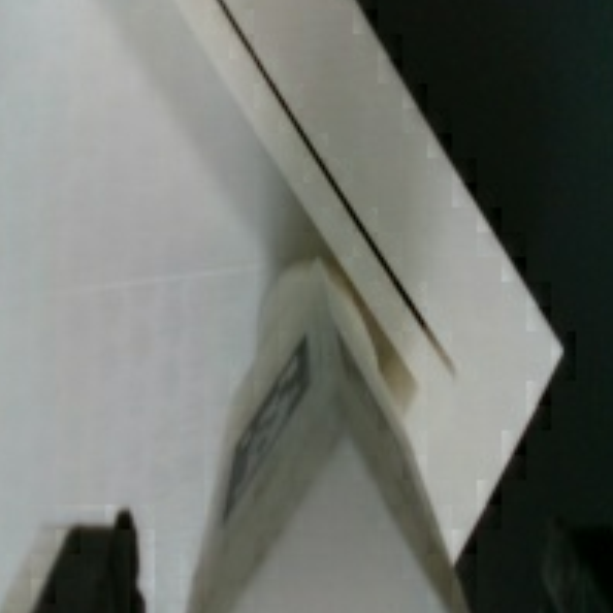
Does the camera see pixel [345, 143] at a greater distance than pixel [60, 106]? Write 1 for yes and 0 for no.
0

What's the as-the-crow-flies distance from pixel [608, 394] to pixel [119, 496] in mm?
approximately 158 millimetres

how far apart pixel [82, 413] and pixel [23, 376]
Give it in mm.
approximately 18 millimetres

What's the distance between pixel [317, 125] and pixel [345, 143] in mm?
approximately 7 millimetres

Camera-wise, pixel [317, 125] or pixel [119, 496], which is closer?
pixel [317, 125]

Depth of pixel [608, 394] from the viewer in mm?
approximately 159 millimetres

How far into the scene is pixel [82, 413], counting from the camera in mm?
approximately 151 millimetres

